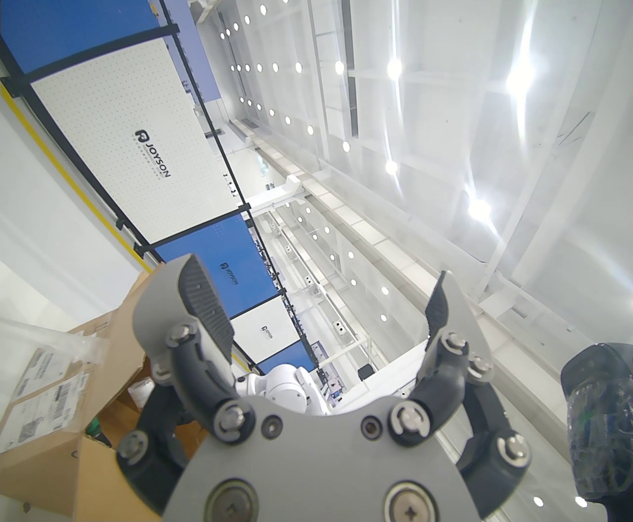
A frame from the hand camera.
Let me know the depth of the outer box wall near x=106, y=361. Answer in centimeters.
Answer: 31 centimetres
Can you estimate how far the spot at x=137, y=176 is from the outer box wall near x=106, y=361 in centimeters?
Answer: 230 centimetres
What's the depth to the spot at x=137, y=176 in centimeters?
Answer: 198 centimetres
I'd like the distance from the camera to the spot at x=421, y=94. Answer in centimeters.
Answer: 634 centimetres
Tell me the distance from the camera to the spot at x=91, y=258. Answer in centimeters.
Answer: 159 centimetres
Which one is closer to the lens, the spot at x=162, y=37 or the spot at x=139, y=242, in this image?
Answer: The spot at x=162, y=37
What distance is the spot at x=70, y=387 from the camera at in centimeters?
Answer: 26 centimetres
